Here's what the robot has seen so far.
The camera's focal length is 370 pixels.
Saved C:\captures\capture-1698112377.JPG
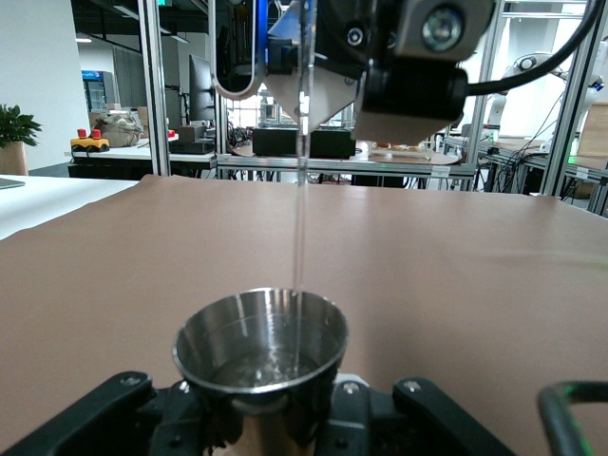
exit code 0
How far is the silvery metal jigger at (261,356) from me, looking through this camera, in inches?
around 6.2 in
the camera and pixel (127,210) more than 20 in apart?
yes
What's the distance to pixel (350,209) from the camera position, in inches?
around 33.4 in
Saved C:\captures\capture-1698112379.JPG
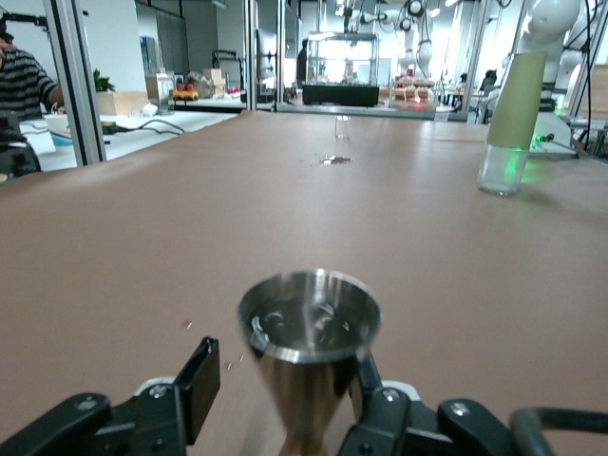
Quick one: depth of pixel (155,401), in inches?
around 4.6 in
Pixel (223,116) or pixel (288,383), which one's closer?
pixel (288,383)
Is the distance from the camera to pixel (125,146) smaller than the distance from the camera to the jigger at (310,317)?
no
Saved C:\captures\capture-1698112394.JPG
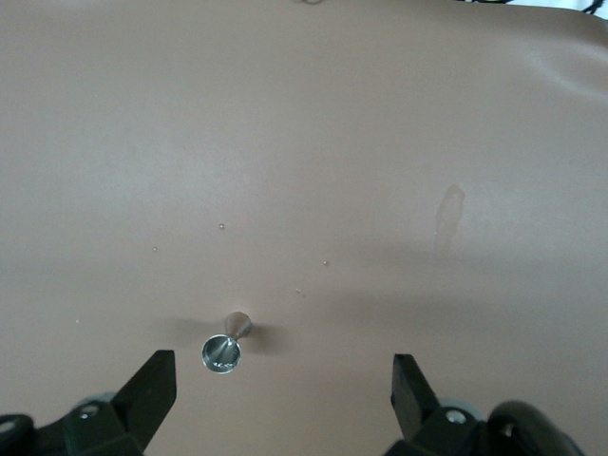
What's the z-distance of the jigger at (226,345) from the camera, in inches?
around 18.3 in
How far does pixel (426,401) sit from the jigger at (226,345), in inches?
around 12.8 in
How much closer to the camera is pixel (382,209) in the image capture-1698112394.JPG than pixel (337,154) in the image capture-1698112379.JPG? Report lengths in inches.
15.1 in
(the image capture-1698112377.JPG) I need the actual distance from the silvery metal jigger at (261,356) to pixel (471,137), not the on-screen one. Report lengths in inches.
around 68.5 in
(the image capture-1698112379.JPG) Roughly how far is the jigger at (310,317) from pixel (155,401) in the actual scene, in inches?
around 2.7 in
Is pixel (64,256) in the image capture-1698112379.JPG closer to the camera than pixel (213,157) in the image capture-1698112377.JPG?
yes
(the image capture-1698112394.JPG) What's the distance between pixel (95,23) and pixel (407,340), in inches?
around 26.2 in
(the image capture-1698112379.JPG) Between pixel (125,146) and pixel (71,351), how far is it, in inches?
around 33.4 in
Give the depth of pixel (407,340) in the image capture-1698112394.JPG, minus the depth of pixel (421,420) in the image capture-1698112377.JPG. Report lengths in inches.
18.1 in
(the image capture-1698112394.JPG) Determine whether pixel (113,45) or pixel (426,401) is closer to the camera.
pixel (426,401)
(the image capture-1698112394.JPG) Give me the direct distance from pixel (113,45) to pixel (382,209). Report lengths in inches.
around 18.4 in
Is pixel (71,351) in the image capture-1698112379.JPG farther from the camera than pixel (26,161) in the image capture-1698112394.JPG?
no
